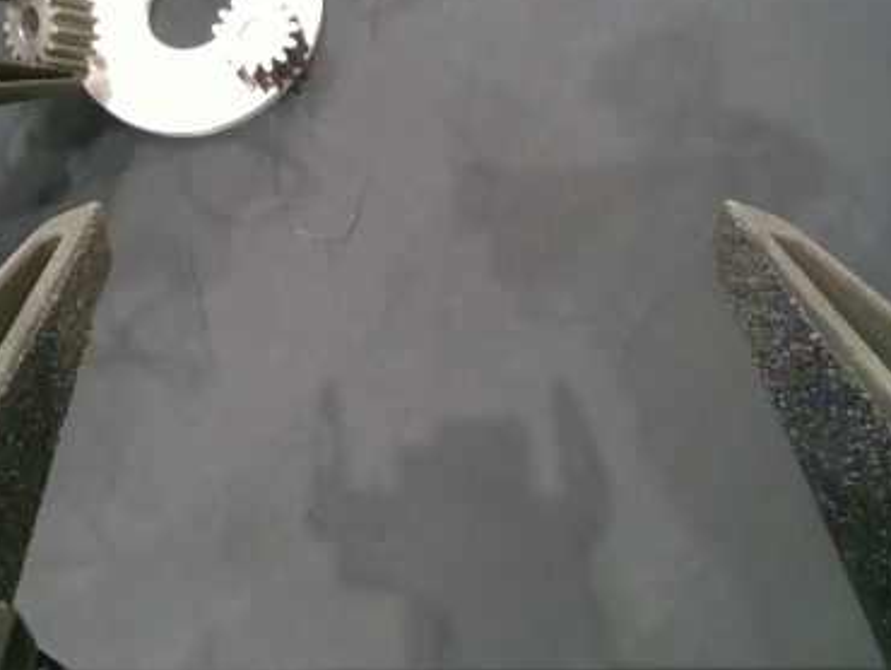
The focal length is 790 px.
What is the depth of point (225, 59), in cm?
38.2
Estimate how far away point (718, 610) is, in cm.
32.4
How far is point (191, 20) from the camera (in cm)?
40.6
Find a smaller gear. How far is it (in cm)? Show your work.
Location: (261, 34)
Edges: (244, 4), (285, 85)
Span in pixels = √((285 − 244)² + (85 − 4)²) = 91 px
Real span ≈ 4.3 cm
Depth = focal length × real span ÷ span in pixels = 790 × 4.3 ÷ 91 = 37.3 cm
